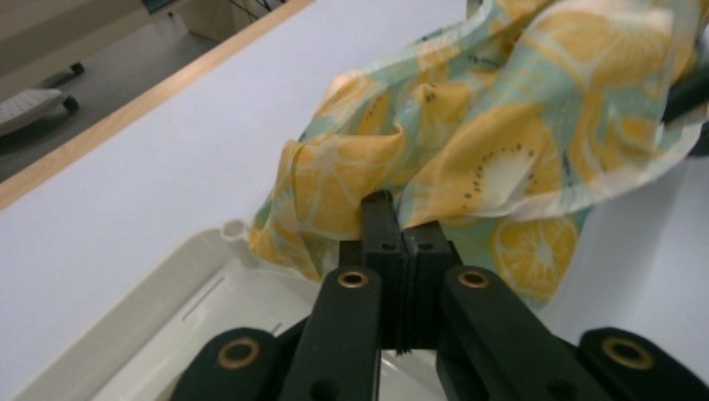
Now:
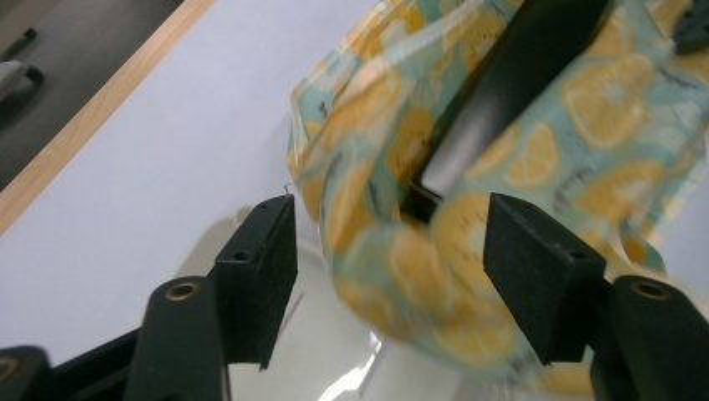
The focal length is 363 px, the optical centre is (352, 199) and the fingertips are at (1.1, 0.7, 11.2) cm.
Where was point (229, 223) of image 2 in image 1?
[216, 233]
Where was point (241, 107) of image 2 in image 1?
[254, 131]
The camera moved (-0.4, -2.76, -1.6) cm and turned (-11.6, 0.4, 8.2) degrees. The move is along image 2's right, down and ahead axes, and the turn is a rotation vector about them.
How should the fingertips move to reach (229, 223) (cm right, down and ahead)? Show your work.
Same point in image 1: (216, 233)
Lens distortion: small
Without the rotation = (216, 233) rotated by (11.6, -0.4, -8.2) degrees = (215, 179)
Disparity in y = 179 - 223 = -44 px
Pixels from centre = 179 - 199 = -20 px
Depth = (focal length * move down - pixels from centre * move ahead) / disparity = (363 * (-2.76) - (-20) * (-1.6)) / (-44) = (-1001.88 - 32) / (-44) = -1033.88 / (-44) = 23.5 cm
Right of the camera = (x - centre x) * depth / focal length = (229 - 352) * 23.5 / 363 = -8.0 cm
Down from the camera = (y - centre y) * depth / focal length = (223 - 199) * 23.5 / 363 = 1.6 cm
From the fingertips = (right, down, depth) - fingertips = (-8.0, 1.6, 23.5) - (1.1, 0.7, 11.2) = (-9.1, 0.9, 12.3) cm
Between the fingers? no
